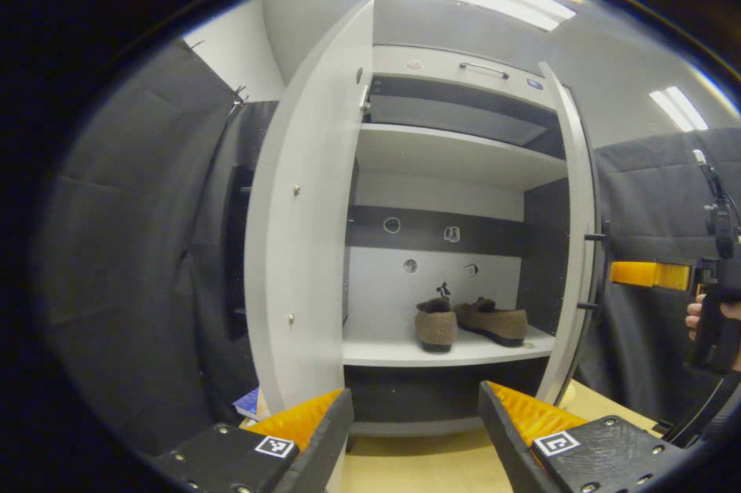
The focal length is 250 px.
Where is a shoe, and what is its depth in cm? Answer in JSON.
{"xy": [437, 318], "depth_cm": 46.2}
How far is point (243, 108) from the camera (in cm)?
88.4
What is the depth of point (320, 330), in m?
0.26
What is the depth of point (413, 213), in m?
0.67
